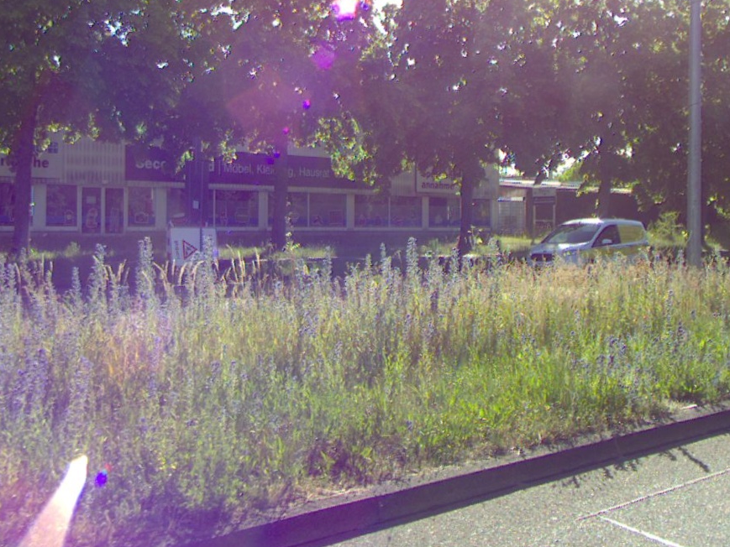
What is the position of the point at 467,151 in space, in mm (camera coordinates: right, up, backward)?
(3974, 4691, -33547)

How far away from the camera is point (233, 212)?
3920 centimetres

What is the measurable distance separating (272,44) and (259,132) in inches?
178

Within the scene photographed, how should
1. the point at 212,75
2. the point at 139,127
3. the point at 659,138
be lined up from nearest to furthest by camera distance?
the point at 212,75 → the point at 139,127 → the point at 659,138

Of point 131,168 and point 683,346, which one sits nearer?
point 683,346

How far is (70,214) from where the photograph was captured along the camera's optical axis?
33.4 metres

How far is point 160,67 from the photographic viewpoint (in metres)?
23.0

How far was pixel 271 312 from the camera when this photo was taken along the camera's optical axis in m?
7.24

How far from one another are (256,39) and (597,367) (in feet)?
71.3

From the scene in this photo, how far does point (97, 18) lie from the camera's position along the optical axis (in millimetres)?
22508

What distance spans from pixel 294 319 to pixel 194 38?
21915 mm

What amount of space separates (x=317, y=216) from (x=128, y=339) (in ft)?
122

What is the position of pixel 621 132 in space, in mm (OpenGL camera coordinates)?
(13227, 7196, -45383)

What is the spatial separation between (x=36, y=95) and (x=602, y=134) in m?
26.6

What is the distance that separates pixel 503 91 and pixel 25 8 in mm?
18200

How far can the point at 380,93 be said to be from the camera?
27.2 m

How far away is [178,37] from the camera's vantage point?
26.0 m

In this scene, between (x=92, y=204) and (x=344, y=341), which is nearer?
(x=344, y=341)

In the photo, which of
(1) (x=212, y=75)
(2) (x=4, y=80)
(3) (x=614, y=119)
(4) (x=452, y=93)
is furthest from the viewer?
(3) (x=614, y=119)

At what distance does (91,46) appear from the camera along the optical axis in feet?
72.7

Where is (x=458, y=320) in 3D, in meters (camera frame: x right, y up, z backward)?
(0.76, -0.37, -7.22)

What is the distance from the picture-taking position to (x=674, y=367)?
6.99 m

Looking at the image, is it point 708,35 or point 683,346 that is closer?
point 683,346
